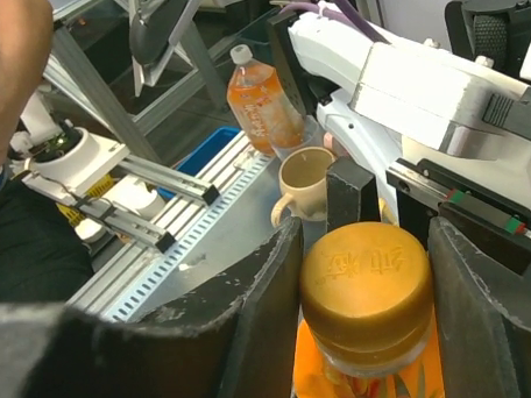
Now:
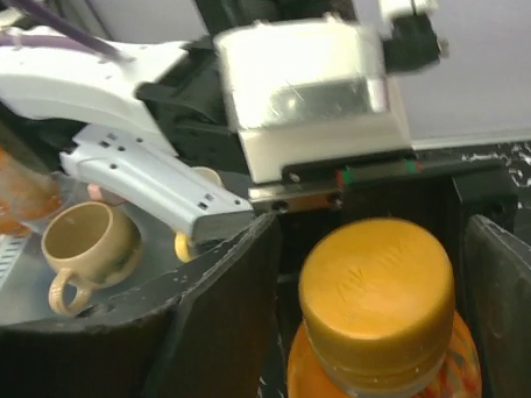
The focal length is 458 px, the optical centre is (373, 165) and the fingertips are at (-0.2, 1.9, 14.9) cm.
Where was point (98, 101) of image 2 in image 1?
[350, 73]
